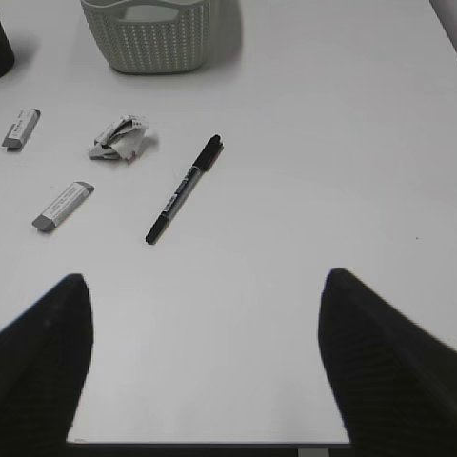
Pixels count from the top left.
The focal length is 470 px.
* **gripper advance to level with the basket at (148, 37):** 17.0 in
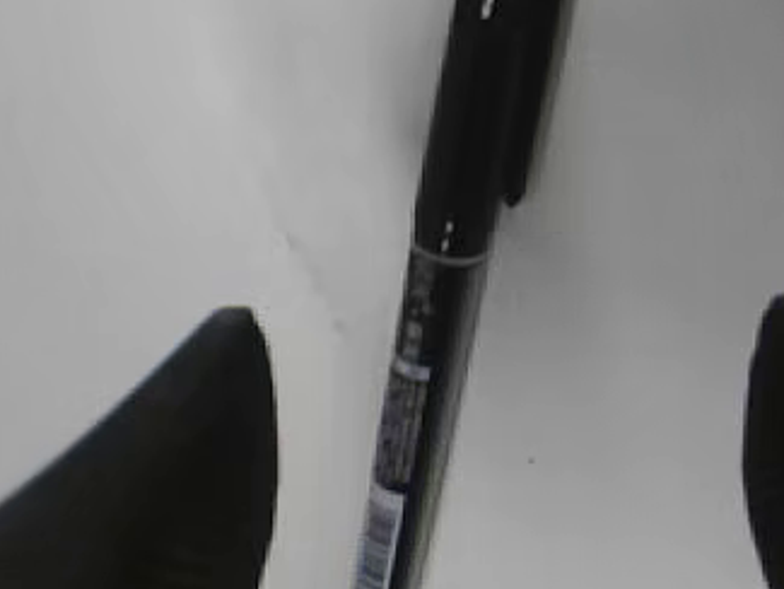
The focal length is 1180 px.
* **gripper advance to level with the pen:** 1.6 in
